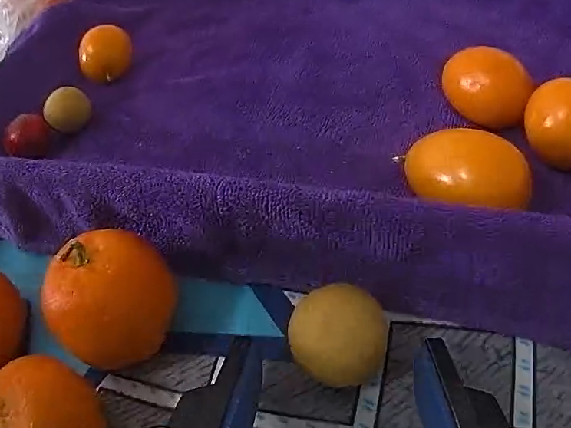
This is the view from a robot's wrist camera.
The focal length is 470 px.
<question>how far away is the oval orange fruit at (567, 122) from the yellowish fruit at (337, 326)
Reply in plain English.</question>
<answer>About 104 millimeters.</answer>
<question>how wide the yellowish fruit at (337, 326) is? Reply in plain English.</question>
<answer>Probably around 25 millimeters.</answer>
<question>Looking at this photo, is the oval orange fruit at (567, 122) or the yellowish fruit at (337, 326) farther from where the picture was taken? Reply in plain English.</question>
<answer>The oval orange fruit.</answer>
